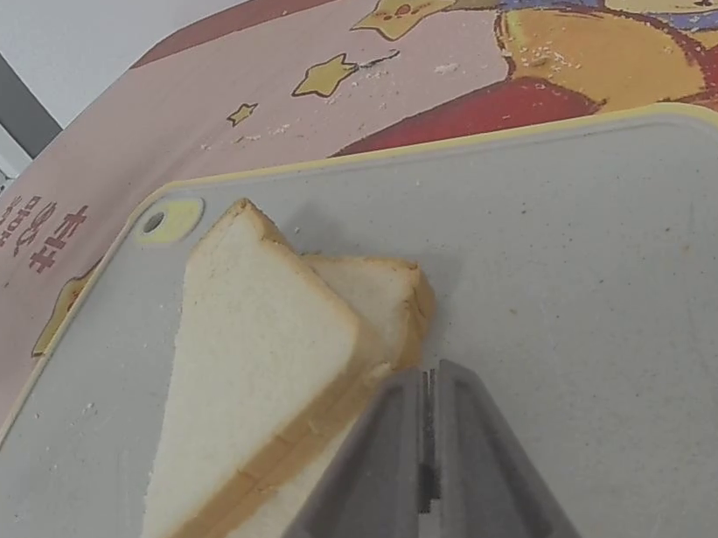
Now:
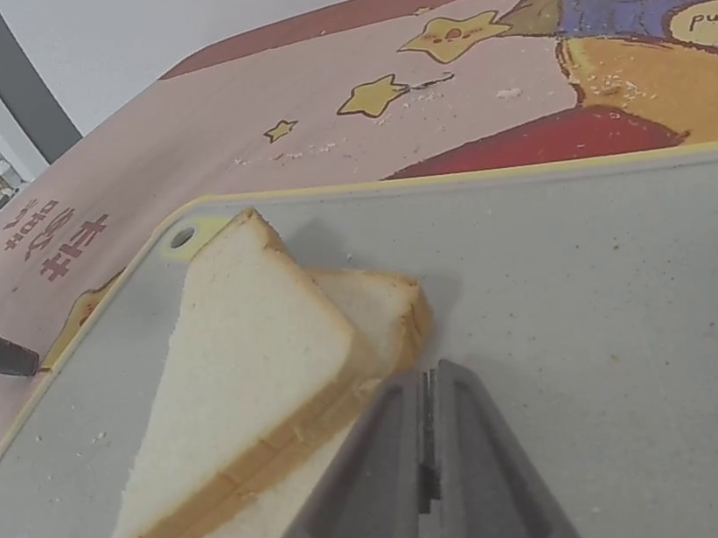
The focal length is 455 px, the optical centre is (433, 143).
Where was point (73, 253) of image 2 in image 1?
[58, 245]
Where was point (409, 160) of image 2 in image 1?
[354, 137]
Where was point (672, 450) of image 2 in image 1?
[556, 394]
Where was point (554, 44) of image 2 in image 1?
[494, 17]
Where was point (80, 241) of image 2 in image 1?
[64, 233]
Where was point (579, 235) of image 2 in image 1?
[493, 202]
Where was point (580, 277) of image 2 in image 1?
[490, 240]
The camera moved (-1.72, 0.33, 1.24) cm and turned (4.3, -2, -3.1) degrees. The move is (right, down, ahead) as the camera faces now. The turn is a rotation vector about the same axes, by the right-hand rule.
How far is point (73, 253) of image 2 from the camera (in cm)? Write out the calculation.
In image 1: (58, 245)
Lens distortion: too large to triangulate
Depth ≈ 22.3 cm
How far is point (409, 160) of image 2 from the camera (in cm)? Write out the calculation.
In image 1: (354, 137)
Lens distortion: small
With the camera's turn undone = (354, 137) rotated by (-4.3, 2, 3.1) degrees = (370, 167)
Disparity in x = 370 - 409 = -39 px
Pixels from centre = 370 - 433 = -63 px
Depth = (focal length × move right - pixels from centre × move ahead) / disparity = (455 × (-1.72) - (-63) × 1.24) / (-39) = (-782.6 - (-78.12)) / (-39) = -704.48 / (-39) = 18.1 cm
